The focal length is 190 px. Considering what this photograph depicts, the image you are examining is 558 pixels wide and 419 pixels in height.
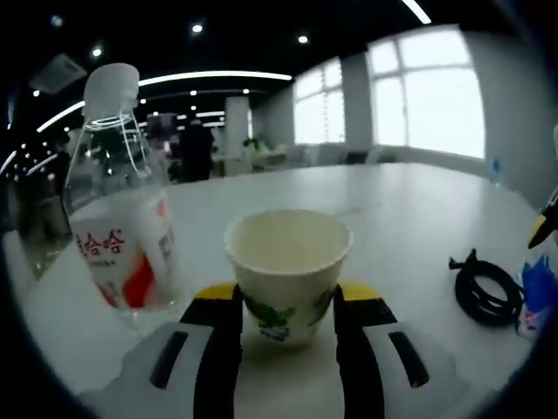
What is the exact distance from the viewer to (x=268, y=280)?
0.074m

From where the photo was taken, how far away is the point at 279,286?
0.241 ft

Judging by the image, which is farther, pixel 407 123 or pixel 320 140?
pixel 320 140

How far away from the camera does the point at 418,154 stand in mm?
1789

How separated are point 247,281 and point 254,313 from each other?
26mm

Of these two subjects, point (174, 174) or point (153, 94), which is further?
point (153, 94)

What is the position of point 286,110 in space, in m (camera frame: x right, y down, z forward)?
(0.189, -2.586, 4.393)

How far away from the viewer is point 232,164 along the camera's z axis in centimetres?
281.4

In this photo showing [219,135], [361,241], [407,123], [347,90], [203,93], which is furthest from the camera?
[219,135]

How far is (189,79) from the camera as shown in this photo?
11.361 ft

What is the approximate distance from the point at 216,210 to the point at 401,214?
386mm

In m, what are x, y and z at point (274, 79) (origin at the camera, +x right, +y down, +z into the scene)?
(-0.155, -3.590, 4.231)

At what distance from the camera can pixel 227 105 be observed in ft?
15.544

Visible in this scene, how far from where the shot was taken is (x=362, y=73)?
2143 millimetres

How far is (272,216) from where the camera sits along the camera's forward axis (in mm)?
123

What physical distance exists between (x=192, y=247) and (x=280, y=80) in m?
5.361

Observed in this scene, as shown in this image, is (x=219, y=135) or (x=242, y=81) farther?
(x=219, y=135)

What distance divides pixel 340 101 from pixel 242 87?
2.895 m

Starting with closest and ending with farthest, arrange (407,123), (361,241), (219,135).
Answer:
1. (361,241)
2. (407,123)
3. (219,135)

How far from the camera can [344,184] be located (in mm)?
583

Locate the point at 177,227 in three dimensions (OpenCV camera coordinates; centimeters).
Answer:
(-18.7, 3.5, 30.5)

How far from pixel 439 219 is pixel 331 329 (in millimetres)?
329

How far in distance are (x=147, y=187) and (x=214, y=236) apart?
21.4 centimetres
